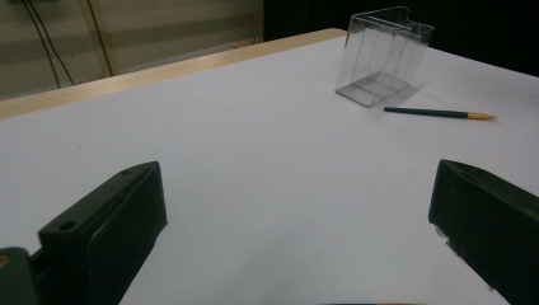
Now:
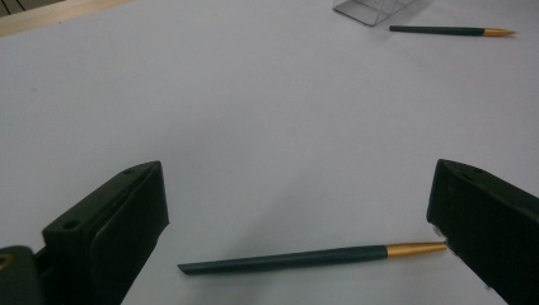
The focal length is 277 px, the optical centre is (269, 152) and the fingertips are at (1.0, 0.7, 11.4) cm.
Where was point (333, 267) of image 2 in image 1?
out of view
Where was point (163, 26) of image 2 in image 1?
[190, 98]
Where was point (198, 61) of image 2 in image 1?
[217, 128]
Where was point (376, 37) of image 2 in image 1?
[373, 115]
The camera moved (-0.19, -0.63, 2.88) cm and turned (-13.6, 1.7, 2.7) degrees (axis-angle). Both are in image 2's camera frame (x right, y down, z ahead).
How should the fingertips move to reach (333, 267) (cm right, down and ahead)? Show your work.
Match in image 1: out of view, so can't triangulate
Estimated depth ~ 15.0 cm
Right of the camera = (x - centre x) * depth / focal length = (333 - 269) * 15.0 / 277 = 3.5 cm
Down from the camera = (y - centre y) * depth / focal length = (267 - 152) * 15.0 / 277 = 6.2 cm
Offset = (right, down, depth) - fingertips = (3.5, 6.2, 15.0) - (1.0, 0.7, 11.4) = (2.5, 5.5, 3.6) cm
Between the fingers? no
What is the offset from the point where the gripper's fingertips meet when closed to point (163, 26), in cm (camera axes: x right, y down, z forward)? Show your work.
Match in image 1: (190, 98)
Lens distortion: small
Corrected for the turn = (190, 98) rotated by (13.6, -1.7, -2.7) degrees = (170, 29)
Disparity in x = 170 - 163 = 7 px, too small to triangulate
Estimated depth ~ 29.0 cm
Right of the camera ~ -11.2 cm
Down from the camera ~ -13.4 cm
Offset = (right, down, depth) - fingertips = (-11.2, -13.4, 29.0) - (1.0, 0.7, 11.4) = (-12.2, -14.1, 17.6) cm
Between the fingers? no
